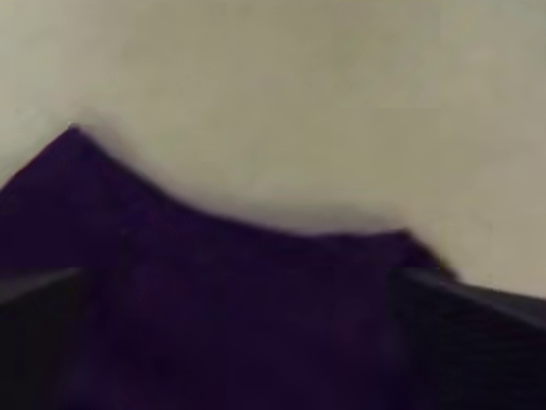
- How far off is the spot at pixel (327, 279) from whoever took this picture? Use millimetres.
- The camera is 241mm from the spot at pixel (327, 279).
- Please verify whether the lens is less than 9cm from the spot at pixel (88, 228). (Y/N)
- N
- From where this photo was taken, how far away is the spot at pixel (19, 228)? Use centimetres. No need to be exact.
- 22cm or so.
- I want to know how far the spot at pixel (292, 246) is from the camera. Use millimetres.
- It's 243mm away.
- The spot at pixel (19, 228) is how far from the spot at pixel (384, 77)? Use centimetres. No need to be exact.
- 19cm or so.
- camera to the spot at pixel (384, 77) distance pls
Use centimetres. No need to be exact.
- The depth is 28cm.
